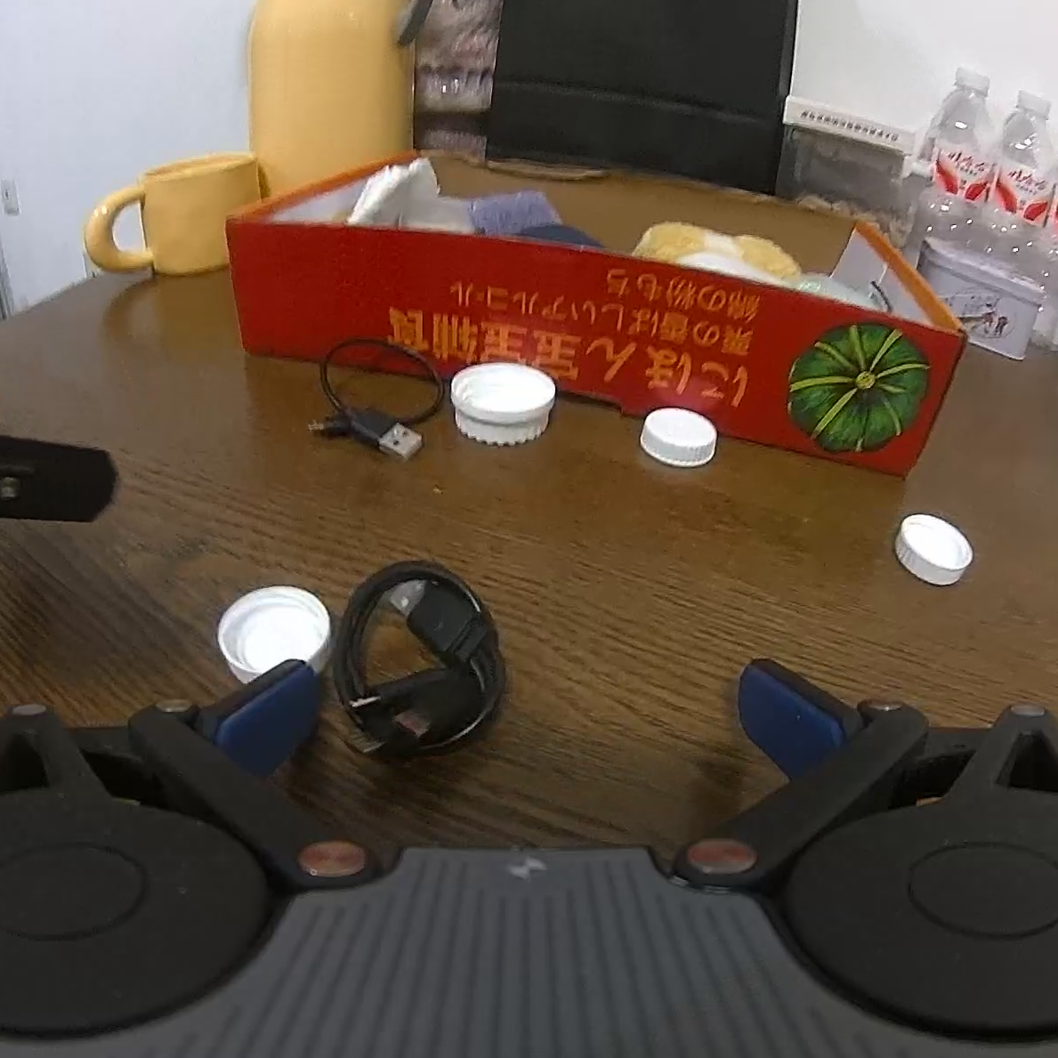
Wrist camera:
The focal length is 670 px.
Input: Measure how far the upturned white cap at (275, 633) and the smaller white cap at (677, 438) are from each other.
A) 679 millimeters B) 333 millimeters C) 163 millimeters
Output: C)
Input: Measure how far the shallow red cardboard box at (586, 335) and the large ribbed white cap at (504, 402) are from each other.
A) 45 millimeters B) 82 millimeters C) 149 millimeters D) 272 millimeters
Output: A)
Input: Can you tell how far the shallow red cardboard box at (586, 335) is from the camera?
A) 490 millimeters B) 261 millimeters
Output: B)
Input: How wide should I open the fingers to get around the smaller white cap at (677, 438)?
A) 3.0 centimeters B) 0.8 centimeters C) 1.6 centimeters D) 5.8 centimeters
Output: A)
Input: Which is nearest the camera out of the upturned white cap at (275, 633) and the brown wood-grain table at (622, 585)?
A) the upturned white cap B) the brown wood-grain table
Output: A)
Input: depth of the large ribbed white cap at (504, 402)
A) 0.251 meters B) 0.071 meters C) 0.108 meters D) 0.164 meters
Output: A)
